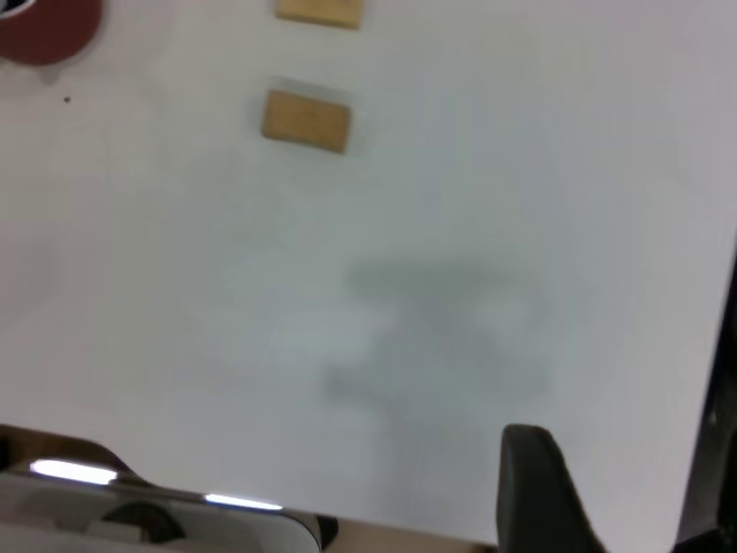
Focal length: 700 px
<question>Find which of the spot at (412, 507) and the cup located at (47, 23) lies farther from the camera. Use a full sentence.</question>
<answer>When the spot at (412, 507) and the cup located at (47, 23) are compared by camera distance, the farther is the spot at (412, 507).</answer>
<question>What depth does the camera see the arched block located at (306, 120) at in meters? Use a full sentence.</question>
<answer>The camera depth at the arched block located at (306, 120) is 0.503 meters.</answer>
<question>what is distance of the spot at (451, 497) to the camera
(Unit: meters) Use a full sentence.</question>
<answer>Measured from the camera, the spot at (451, 497) is 0.534 meters away.</answer>
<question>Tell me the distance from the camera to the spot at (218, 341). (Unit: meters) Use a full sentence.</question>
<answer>Relative to the camera, the spot at (218, 341) sits at a depth of 0.525 meters.</answer>
